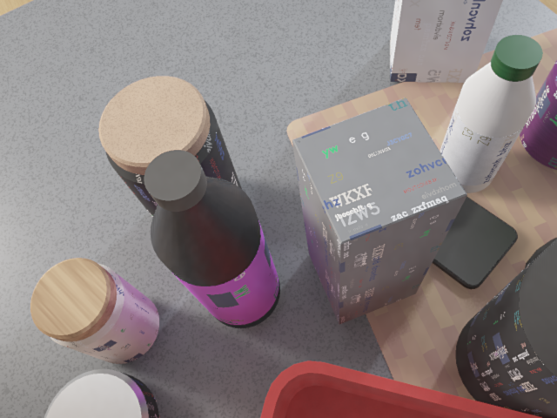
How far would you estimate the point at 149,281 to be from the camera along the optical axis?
45.6cm

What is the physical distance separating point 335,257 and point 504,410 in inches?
5.73

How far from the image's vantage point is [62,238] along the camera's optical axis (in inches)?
19.12

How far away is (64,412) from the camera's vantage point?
0.380 m

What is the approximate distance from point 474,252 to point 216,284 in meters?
0.238

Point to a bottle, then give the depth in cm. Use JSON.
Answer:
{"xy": [492, 112], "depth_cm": 35.8}

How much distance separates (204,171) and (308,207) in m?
0.085

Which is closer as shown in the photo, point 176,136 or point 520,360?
point 520,360

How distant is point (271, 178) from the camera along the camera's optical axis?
490mm

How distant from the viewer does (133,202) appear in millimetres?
495

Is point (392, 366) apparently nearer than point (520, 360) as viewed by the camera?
No

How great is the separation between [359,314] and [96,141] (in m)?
0.333

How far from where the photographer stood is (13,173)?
0.526 metres

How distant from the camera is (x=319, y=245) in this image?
1.120ft

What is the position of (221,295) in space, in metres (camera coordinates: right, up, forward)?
(-0.039, -0.059, 0.335)

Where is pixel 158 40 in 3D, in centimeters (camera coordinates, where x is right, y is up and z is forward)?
(-14.3, 20.1, 58.8)

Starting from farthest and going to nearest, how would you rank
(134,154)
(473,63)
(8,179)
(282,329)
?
(8,179), (473,63), (282,329), (134,154)

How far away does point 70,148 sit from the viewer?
532mm
